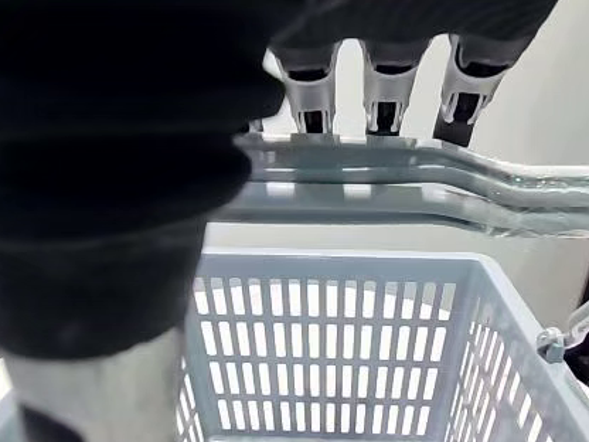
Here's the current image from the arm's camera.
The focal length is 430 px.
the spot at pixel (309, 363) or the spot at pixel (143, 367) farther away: spot at pixel (309, 363)
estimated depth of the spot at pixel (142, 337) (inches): 3
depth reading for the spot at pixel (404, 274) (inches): 12
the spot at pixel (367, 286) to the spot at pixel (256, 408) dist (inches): 5
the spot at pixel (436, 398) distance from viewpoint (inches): 13
